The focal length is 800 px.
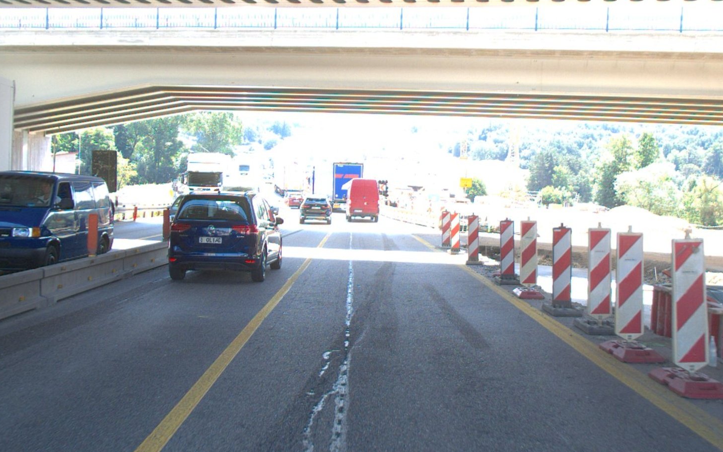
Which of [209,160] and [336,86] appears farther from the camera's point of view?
[209,160]

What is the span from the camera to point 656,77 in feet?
93.2

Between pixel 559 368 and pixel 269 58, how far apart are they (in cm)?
2580

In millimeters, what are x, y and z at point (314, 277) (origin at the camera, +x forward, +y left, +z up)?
(16464, 967, -993)

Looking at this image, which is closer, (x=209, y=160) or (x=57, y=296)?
(x=57, y=296)

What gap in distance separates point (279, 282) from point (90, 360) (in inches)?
299

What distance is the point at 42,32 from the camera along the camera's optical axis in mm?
33942

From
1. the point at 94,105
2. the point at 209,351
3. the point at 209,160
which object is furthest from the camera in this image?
the point at 209,160

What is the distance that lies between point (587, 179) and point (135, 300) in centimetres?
686

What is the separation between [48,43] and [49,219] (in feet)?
67.3

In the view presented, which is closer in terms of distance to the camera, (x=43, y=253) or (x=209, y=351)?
(x=209, y=351)

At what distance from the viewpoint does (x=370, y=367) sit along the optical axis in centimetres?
764

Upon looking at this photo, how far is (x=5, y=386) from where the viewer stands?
6.68 meters

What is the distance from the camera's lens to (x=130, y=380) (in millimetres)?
7000

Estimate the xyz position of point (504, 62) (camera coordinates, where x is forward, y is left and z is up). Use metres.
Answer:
(29.57, -5.30, 5.76)

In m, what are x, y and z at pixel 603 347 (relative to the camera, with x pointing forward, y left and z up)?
(8.89, -2.69, -1.29)

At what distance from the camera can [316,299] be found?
1288cm

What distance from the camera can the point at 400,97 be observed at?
34.5m

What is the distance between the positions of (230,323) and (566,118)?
30831mm

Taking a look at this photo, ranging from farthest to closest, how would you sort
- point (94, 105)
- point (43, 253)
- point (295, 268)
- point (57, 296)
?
point (94, 105), point (295, 268), point (43, 253), point (57, 296)

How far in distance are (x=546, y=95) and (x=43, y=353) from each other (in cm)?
2617

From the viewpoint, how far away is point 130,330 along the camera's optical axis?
971 centimetres

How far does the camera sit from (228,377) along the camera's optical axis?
23.7 feet
